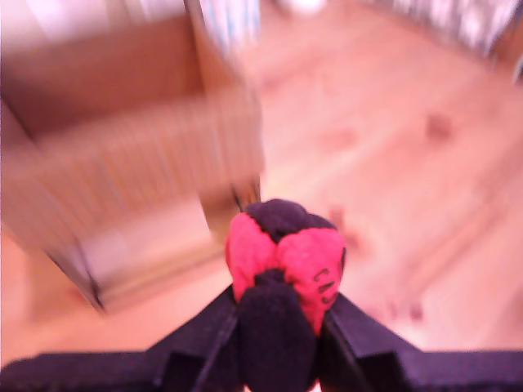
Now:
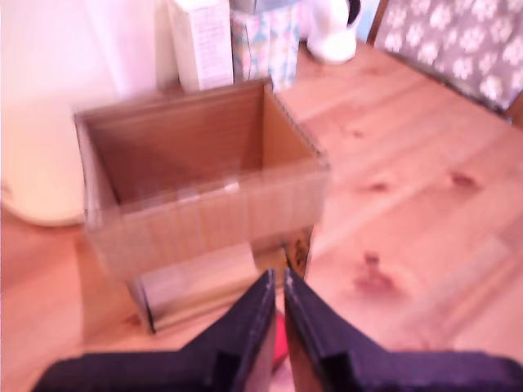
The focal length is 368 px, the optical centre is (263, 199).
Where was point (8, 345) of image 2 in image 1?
out of view
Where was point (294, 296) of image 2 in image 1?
on the gripper
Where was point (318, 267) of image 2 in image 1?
hidden
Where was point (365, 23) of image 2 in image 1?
out of view
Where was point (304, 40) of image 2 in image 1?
out of view
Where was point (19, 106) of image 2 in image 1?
out of view
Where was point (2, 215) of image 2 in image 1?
out of view
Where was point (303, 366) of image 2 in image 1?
on the gripper
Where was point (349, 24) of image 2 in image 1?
out of view
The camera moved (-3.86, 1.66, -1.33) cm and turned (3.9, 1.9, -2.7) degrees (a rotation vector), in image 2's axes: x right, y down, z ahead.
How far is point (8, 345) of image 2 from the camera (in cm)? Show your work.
Same point in image 1: out of view, so can't triangulate
Depth by eye: about 31.6 cm
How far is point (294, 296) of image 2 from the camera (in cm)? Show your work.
Same point in image 1: it moves with the camera, so can't triangulate
Depth by eye: about 10.4 cm
